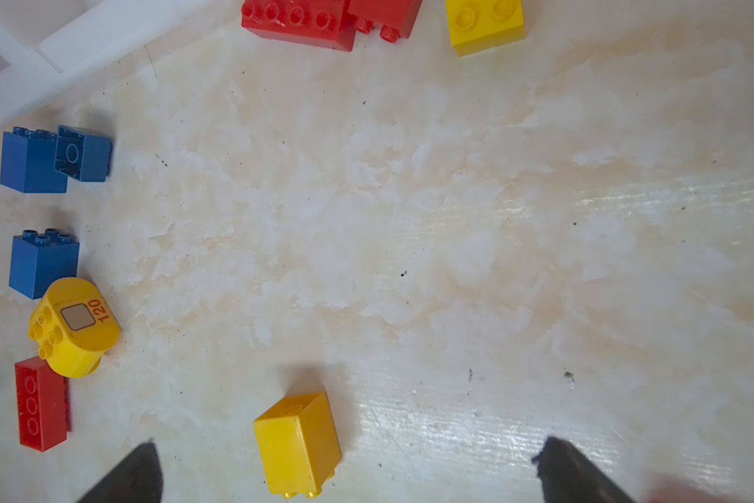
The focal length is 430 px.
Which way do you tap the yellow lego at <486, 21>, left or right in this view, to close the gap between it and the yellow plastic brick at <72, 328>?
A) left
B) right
A) left
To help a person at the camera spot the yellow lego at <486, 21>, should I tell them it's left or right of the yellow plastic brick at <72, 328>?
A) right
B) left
A) right
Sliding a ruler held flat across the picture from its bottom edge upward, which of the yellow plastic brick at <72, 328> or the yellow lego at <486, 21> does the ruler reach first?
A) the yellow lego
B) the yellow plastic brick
B) the yellow plastic brick
